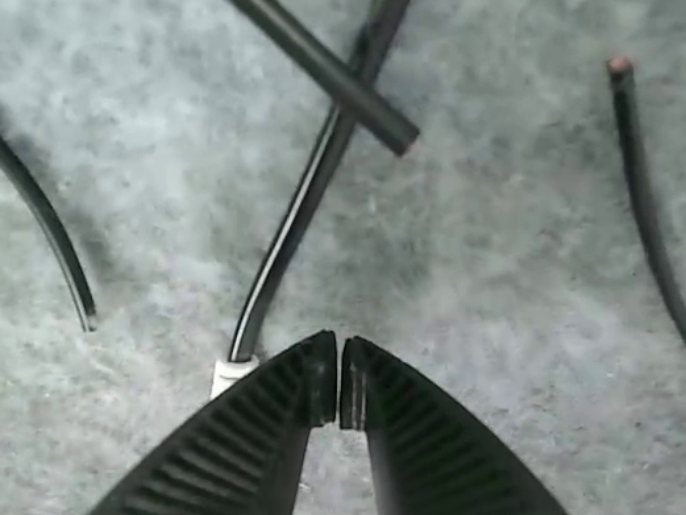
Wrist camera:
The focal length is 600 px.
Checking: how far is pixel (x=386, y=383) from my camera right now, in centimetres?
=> 11.2
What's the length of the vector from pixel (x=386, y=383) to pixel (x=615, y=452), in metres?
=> 0.070
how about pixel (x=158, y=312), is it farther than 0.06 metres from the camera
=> yes
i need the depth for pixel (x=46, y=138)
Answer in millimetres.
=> 118
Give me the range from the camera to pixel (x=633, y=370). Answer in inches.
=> 5.2
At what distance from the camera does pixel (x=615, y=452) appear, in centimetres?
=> 14.4
